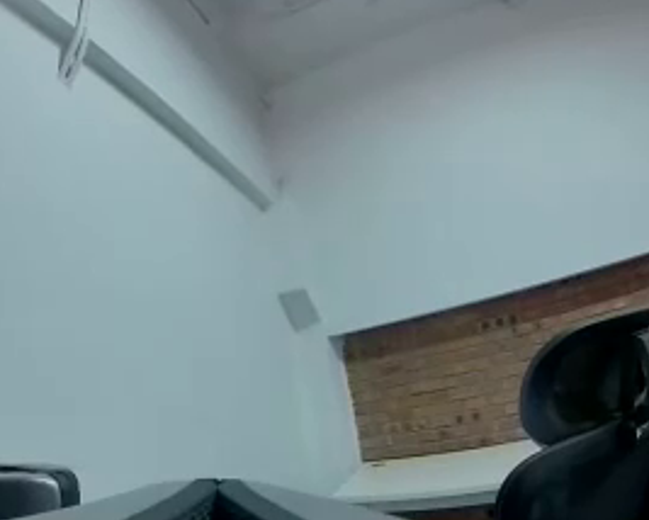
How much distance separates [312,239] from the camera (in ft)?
6.91

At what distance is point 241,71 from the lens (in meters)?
2.27

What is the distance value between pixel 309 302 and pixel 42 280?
4.441ft

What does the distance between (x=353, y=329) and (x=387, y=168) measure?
899 millimetres

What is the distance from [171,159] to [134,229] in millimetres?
420

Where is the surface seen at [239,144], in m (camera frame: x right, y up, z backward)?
(-0.414, 0.599, -1.830)

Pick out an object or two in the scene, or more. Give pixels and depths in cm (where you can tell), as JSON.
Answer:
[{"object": "chair", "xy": [599, 453]}, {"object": "desk", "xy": [438, 482], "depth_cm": 126.9}]

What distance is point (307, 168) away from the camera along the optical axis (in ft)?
7.38

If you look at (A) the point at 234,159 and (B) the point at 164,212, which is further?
(A) the point at 234,159

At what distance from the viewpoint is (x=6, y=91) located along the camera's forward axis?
2.034 feet

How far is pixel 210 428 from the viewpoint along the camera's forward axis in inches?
39.76

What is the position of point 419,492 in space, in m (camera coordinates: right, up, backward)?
(0.376, -0.807, -1.191)

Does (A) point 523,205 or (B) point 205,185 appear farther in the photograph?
(A) point 523,205

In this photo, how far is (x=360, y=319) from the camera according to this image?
1.91 meters

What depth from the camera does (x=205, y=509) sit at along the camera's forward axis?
0.278 feet

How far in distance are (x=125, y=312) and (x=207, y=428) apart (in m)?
0.45

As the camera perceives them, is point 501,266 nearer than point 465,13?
Yes

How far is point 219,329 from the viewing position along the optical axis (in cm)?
123.8
